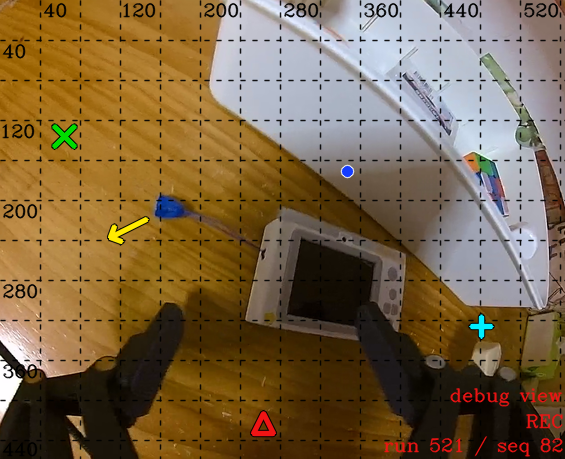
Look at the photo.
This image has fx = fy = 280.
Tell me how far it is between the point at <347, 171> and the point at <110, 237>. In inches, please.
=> 5.2
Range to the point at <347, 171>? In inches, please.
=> 6.0
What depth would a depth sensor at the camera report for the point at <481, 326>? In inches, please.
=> 9.1
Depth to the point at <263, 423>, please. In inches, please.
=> 4.9
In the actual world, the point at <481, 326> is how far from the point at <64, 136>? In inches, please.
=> 15.4
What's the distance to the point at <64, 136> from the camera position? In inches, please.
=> 4.5
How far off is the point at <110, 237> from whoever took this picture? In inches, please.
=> 4.6
